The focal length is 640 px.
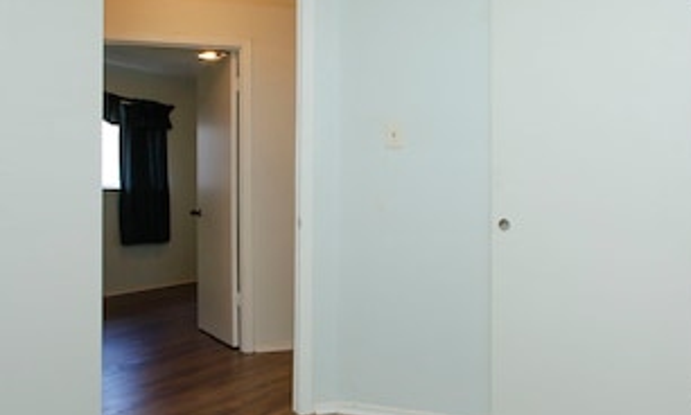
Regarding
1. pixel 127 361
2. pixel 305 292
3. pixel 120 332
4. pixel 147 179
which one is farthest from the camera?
pixel 147 179

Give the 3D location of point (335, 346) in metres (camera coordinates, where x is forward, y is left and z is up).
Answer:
(3.01, 0.03, -0.64)

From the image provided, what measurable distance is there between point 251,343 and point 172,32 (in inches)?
78.0

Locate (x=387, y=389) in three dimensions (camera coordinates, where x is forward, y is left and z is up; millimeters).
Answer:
(2915, -206, -814)

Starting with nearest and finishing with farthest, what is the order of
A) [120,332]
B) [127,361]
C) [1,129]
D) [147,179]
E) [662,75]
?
[662,75], [1,129], [127,361], [120,332], [147,179]

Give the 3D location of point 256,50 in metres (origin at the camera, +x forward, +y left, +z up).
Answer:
(4.11, 0.54, 1.00)

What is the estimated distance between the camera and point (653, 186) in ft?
7.01

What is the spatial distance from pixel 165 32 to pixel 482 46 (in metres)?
2.17

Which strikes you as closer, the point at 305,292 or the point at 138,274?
the point at 305,292

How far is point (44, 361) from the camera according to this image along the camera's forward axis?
266 cm

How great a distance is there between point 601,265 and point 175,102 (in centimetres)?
559

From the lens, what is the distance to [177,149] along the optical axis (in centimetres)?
704

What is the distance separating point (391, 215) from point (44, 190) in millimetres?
1379

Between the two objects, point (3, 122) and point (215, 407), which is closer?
point (3, 122)

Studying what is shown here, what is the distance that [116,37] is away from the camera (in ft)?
12.9

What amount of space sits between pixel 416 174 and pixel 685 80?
1178 mm

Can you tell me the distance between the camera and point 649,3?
6.93ft

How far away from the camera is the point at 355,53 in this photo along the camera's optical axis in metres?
2.92

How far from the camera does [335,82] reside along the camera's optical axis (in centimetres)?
296

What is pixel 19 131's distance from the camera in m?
2.56

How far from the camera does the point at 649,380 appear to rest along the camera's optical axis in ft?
7.21

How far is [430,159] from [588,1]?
93 centimetres

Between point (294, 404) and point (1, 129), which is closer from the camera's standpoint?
point (1, 129)
